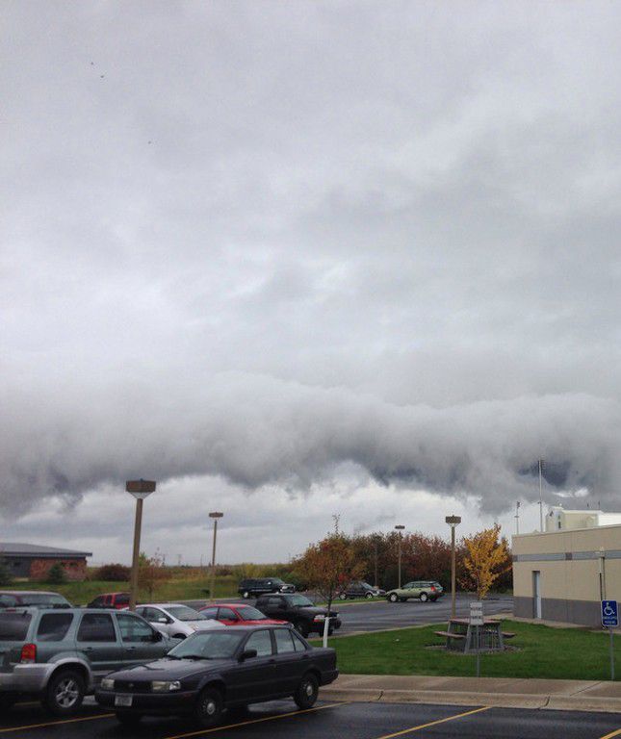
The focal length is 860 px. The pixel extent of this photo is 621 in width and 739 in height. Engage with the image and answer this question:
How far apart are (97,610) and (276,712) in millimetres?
3774

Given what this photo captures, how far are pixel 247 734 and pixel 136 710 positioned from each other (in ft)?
5.66

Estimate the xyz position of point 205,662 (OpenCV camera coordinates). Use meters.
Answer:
(-1.70, 4.74, 13.89)

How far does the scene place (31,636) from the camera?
14469mm

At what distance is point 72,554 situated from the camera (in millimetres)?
78625

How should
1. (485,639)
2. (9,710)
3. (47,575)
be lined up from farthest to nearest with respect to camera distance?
(47,575), (485,639), (9,710)

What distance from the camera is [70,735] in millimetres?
12930

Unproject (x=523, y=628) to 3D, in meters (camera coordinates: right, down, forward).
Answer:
(8.62, 10.51, 34.84)

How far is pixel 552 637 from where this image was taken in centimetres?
3003

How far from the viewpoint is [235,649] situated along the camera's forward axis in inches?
559

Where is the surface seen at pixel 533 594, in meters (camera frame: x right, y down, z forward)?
(11.32, 11.40, 43.59)

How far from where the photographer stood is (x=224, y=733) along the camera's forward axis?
43.1 ft

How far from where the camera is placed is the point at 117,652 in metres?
15.8

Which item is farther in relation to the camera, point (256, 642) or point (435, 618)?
point (435, 618)

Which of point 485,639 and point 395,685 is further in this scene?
point 485,639

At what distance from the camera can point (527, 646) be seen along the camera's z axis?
2652 cm

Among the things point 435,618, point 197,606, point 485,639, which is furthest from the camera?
point 197,606

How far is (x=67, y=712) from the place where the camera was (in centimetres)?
1475

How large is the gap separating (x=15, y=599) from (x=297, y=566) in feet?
110

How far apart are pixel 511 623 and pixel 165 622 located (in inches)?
797

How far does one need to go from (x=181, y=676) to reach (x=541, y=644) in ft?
56.8

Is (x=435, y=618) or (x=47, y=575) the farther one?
(x=47, y=575)

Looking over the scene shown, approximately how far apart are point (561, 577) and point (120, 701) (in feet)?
103
